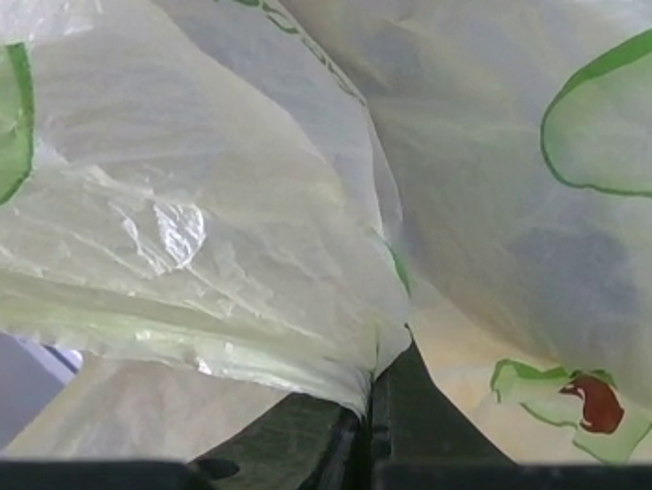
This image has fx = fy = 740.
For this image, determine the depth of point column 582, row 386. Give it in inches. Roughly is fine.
Close to 8 in.

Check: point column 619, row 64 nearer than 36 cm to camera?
Yes.

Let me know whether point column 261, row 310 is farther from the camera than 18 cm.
No.

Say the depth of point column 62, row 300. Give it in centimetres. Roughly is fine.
Approximately 14 cm.

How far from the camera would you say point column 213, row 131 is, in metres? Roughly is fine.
The depth is 0.14 m.

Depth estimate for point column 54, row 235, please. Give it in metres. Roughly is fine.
It's roughly 0.14 m from the lens.

